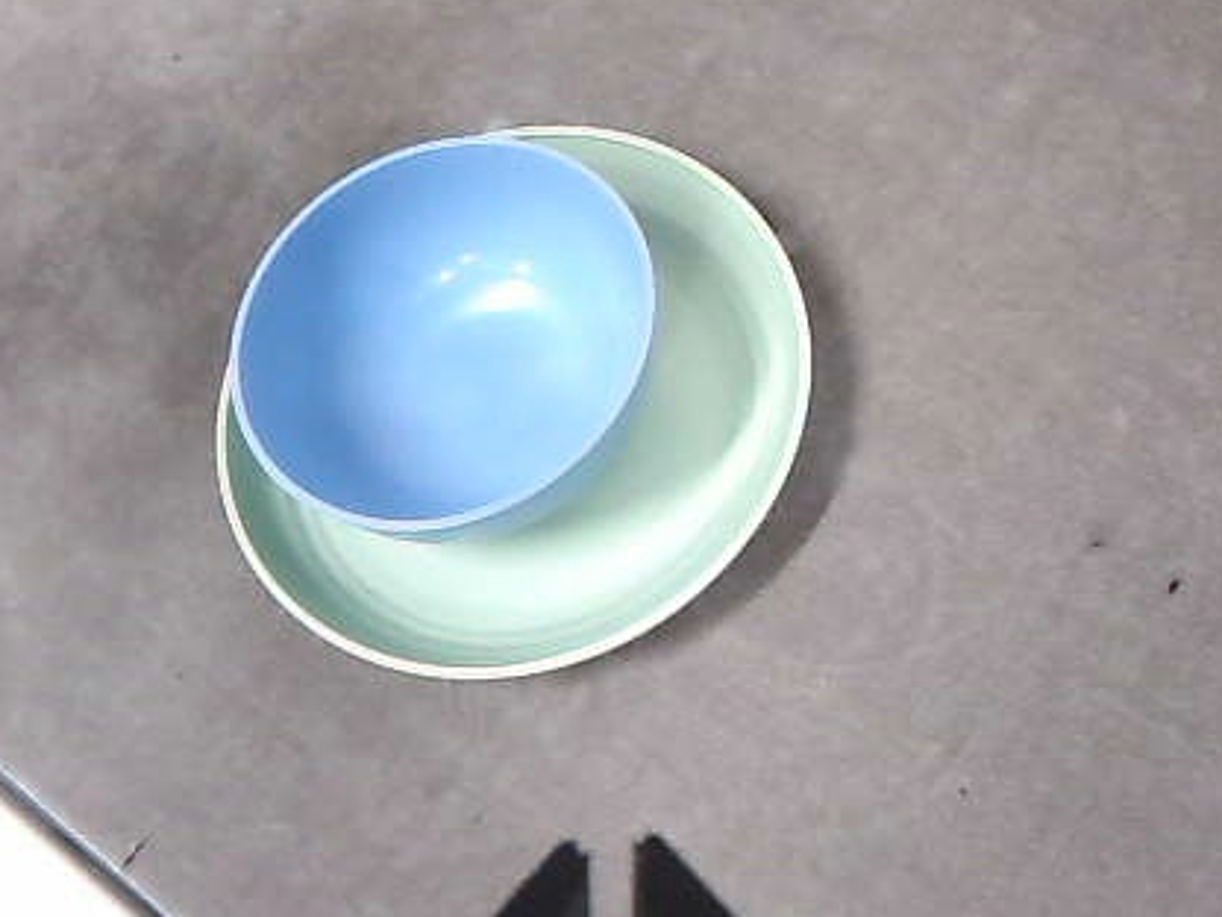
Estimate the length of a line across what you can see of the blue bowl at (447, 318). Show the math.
Physical size ≈ 13.4 cm
Opposite edges: (359, 524), (527, 146)
Apparent size = √((527 − 359)² + (524 − 146)²) = 414 px
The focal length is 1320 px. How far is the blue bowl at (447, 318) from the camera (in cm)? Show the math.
Depth = focal length × physical size ÷ apparent size = 1320 × 13.4 ÷ 414 = 42.7 cm
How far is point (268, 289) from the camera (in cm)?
42.9
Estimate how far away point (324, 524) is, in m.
0.461
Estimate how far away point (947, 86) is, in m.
0.467
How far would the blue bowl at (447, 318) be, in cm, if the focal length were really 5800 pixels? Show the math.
Depth = focal length × physical size ÷ apparent size = 5800 × 13.4 ÷ 414 = 187.7 cm
